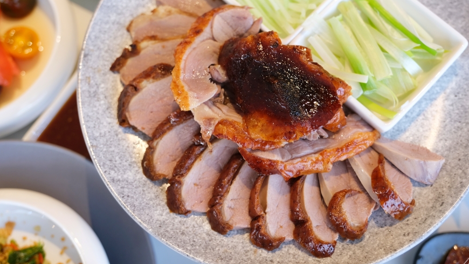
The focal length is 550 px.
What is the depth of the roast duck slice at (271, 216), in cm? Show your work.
Endpoints: (269, 175), (272, 250)
Actual span: about 5.0 cm
Span in the image = sqrt((272 - 269)^2 + (250 - 175)^2) = 75 px
Depth = focal length * actual span / span in the image = 550 * 5.0 / 75 = 36.7 cm
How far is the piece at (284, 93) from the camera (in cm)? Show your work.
Endpoints: (226, 86), (350, 87)
Actual span: about 8.6 cm
Span in the image = sqrt((350 - 226)^2 + (87 - 86)^2) = 124 px
Depth = focal length * actual span / span in the image = 550 * 8.6 / 124 = 38.1 cm
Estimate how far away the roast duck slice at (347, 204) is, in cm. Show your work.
Endpoints: (318, 173), (361, 237)
Actual span: about 5.1 cm
Span in the image = sqrt((361 - 318)^2 + (237 - 173)^2) = 77 px
Depth = focal length * actual span / span in the image = 550 * 5.1 / 77 = 36.4 cm
